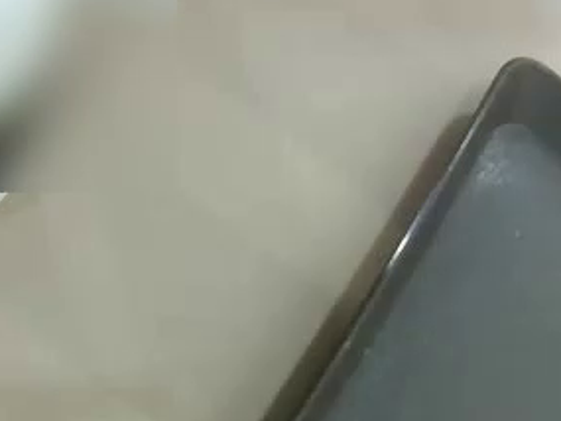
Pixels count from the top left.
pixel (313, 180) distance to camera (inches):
11
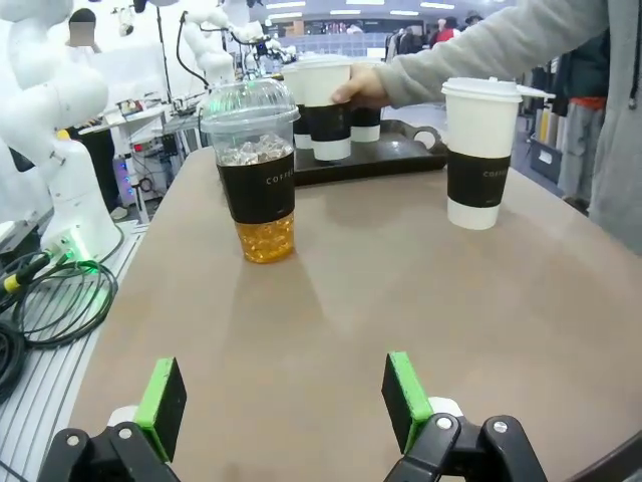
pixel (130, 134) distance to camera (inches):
91
